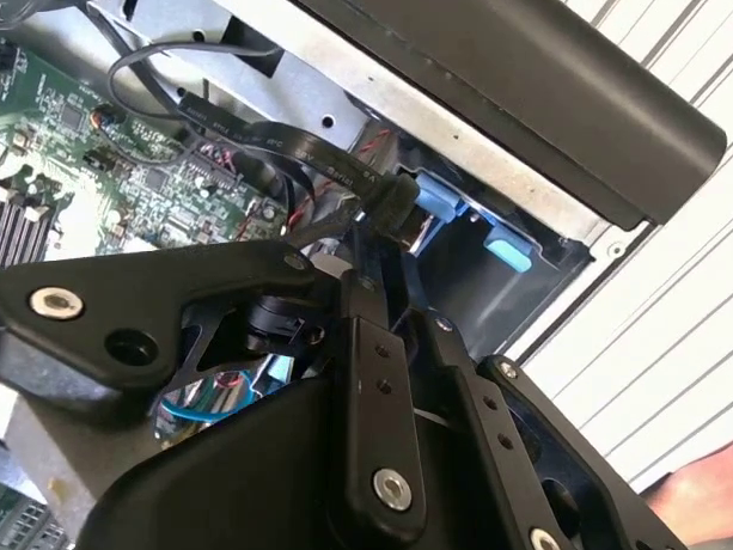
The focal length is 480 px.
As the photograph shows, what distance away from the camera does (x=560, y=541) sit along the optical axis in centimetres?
6.9

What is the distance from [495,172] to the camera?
0.453 ft

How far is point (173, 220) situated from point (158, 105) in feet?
0.24

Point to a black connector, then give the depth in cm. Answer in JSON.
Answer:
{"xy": [392, 207], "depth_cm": 11.7}

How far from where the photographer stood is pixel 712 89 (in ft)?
0.88

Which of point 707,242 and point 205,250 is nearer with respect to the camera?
point 205,250

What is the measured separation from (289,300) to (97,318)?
0.04 meters

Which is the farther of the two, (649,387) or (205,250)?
(649,387)

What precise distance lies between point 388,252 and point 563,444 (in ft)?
0.26

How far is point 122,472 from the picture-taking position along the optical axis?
63 millimetres

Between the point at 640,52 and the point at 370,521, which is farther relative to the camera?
the point at 640,52

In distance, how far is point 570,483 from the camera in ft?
0.32

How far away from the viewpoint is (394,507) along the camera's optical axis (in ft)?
0.21

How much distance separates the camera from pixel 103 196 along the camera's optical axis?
0.31m

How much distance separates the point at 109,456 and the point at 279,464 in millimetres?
23

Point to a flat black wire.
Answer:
[268, 141]

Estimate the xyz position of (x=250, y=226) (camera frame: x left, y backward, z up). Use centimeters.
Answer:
(7.6, -31.1, 3.2)

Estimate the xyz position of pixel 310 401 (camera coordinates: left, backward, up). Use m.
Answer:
(0.010, -0.083, -0.022)

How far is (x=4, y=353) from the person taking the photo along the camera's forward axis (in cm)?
6.3
